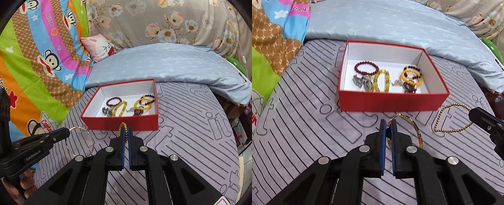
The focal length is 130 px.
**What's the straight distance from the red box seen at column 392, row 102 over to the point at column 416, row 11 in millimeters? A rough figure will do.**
920

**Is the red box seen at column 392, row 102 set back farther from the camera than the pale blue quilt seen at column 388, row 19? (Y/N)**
N

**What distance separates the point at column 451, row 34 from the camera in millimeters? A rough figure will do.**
650

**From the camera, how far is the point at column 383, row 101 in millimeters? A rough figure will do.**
249

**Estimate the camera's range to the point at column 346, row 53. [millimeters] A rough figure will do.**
311

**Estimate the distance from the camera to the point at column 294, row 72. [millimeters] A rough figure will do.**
307

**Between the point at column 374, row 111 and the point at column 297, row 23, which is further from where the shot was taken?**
point at column 297, row 23

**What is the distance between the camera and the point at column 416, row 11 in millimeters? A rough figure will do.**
807

